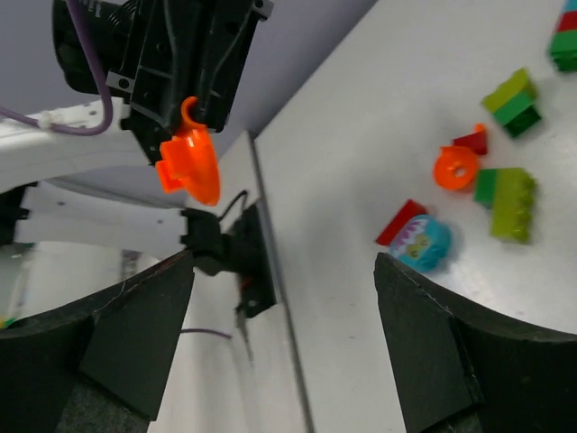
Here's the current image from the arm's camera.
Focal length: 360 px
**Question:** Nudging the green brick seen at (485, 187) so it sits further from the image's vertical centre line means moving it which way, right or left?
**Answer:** right

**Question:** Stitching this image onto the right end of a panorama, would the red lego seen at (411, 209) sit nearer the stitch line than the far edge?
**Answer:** no

